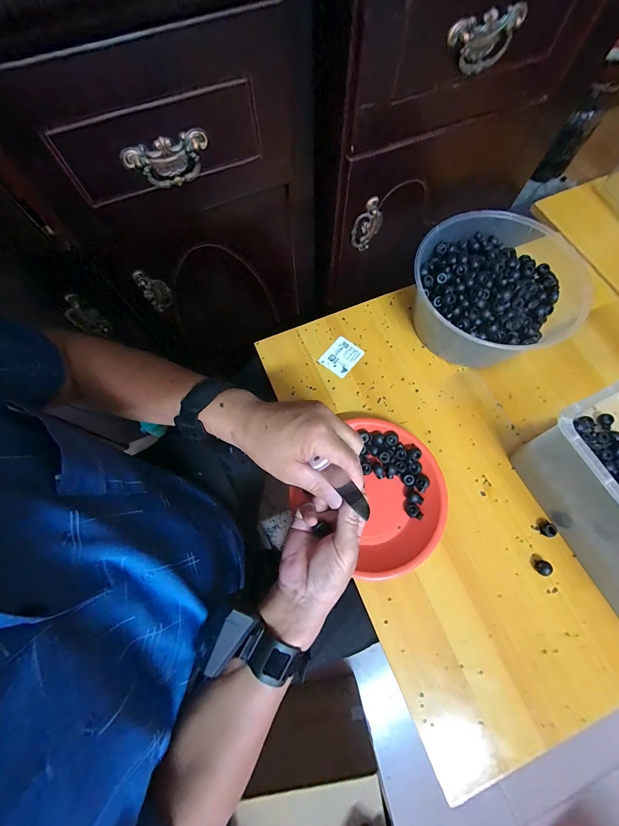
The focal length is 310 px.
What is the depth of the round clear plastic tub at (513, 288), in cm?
46.9
